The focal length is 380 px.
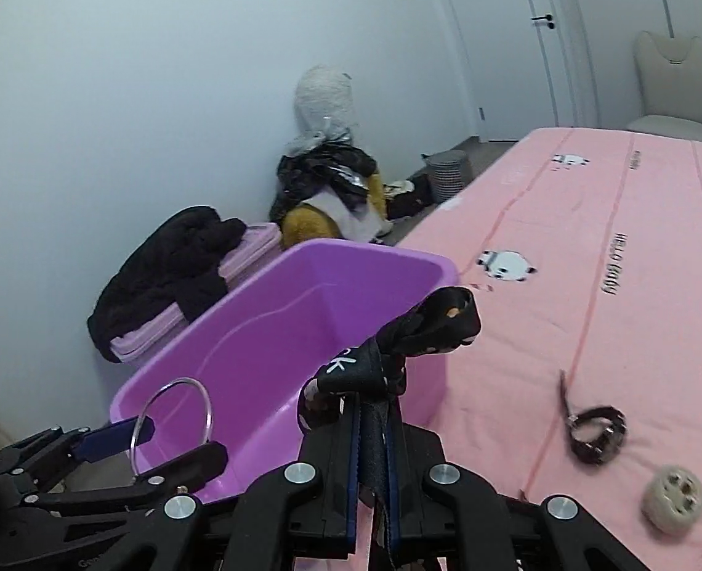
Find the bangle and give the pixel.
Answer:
(174, 385)

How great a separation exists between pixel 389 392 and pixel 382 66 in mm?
2478

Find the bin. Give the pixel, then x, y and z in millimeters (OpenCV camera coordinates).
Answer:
[268, 324], at (-112, 51, 504)

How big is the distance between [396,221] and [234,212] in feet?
2.887

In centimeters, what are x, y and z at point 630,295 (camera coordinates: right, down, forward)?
(45.0, 0.7, 49.1)

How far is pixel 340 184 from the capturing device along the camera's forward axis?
166.3cm

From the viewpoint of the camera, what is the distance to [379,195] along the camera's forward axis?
185.8 cm

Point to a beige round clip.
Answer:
[671, 496]

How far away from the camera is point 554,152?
104.4 cm

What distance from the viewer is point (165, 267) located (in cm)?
108.2

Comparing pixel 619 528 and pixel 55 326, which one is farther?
pixel 55 326

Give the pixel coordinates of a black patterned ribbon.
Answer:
[397,336]

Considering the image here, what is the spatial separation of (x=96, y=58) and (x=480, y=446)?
5.822 ft

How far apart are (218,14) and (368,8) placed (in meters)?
1.028

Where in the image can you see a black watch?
(597, 435)

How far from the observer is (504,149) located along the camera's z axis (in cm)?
267.5

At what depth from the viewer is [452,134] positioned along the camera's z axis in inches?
109.84

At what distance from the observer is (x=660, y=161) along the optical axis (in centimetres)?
81.6

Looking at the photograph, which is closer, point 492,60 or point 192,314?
point 192,314

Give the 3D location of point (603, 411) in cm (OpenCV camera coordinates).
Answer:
(28.6, 13.9, 34.3)

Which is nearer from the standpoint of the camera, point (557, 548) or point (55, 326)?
point (557, 548)

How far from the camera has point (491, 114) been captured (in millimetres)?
2742
